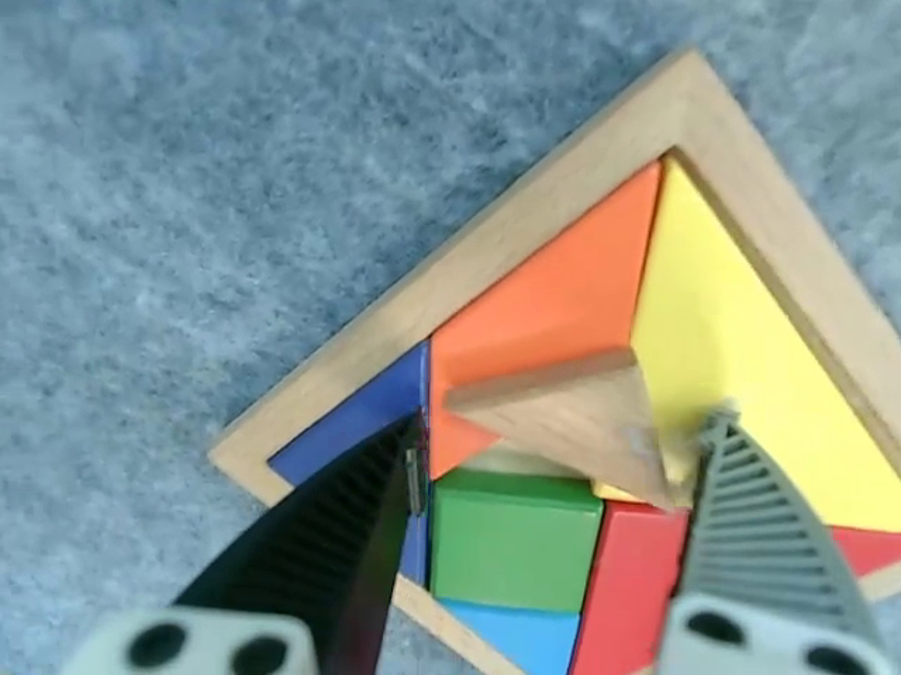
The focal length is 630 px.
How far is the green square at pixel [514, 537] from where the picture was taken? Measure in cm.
~13.9 centimetres

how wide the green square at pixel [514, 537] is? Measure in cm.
~3.5 centimetres

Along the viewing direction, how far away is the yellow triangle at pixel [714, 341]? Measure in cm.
~11.2 centimetres

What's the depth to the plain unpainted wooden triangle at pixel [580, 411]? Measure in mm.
~115 millimetres

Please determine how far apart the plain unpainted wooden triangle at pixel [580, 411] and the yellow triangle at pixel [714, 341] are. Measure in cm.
~2.6 centimetres

